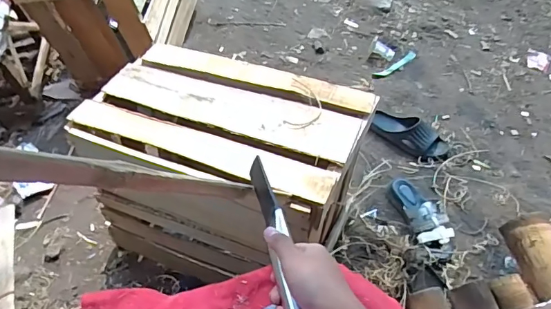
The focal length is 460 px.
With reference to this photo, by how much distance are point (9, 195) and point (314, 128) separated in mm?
902

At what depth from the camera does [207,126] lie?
2.754 ft

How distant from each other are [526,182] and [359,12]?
0.870 m

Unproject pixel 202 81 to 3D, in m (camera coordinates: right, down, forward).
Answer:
(-0.147, -0.149, 0.919)

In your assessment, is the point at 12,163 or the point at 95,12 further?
the point at 95,12

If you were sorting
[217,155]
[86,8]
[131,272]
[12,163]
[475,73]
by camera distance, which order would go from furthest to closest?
[475,73] → [86,8] → [131,272] → [217,155] → [12,163]

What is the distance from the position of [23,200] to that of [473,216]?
119.6cm

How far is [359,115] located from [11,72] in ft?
3.519

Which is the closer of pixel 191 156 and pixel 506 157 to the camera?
pixel 191 156

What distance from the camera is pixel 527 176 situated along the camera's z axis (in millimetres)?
1310

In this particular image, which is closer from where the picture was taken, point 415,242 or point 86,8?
point 415,242

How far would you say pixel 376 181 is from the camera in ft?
4.139

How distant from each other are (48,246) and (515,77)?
153.3 cm

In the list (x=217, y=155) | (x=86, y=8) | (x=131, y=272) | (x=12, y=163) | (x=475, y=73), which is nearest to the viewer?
(x=12, y=163)

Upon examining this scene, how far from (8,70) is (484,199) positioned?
1.400 meters

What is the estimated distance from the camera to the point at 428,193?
1.219m

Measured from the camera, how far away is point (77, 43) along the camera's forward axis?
1.448 meters

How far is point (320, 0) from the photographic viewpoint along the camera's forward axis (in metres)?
1.811

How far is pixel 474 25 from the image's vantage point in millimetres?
1725

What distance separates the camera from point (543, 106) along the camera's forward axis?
148.3 centimetres

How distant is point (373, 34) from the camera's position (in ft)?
5.558

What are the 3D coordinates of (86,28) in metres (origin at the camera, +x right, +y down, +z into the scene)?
(-0.589, -0.391, 1.404)

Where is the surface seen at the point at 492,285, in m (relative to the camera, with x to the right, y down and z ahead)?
(0.272, 0.164, 0.575)
